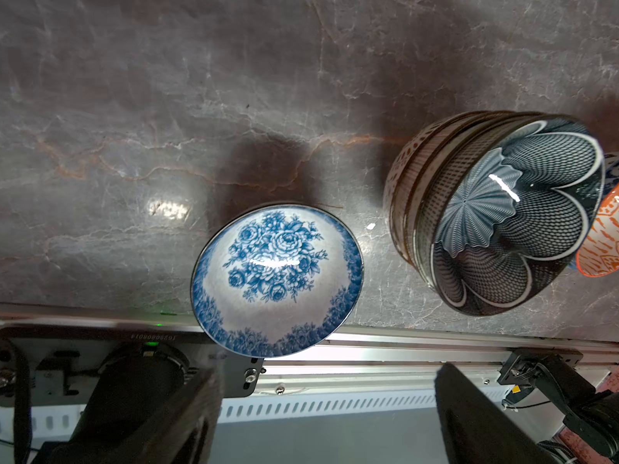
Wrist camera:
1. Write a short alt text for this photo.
Patterned bowls on a grey marbled surface
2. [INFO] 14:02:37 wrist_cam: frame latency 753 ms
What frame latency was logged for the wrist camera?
The logged frame latency was 753 ms.
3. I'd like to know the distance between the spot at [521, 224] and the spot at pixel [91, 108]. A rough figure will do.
It comes to 29 centimeters.
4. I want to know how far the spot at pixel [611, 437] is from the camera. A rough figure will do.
The camera is 31 centimeters from the spot at pixel [611, 437].
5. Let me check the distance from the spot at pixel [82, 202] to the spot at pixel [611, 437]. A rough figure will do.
Roughly 62 centimeters in a straight line.
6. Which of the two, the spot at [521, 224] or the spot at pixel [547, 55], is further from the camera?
The farther one is the spot at pixel [547, 55].
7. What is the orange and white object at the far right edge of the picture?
A patterned bowl, partly out of view
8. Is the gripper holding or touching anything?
No, its fingers look empty and aren't clearly touching anything.
